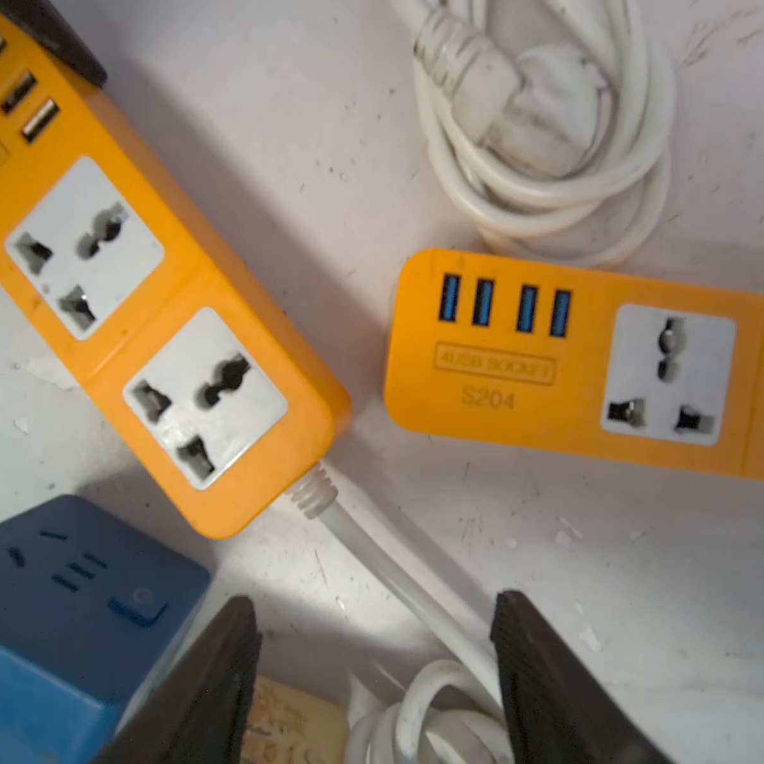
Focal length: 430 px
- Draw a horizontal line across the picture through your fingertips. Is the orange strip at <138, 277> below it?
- no
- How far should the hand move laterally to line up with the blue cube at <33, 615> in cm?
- left by 8.4 centimetres
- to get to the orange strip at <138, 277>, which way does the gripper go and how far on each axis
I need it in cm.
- left by 6.5 centimetres; up by 5.8 centimetres; forward by 5.3 centimetres
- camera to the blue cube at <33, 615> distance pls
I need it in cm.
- about 10.5 centimetres
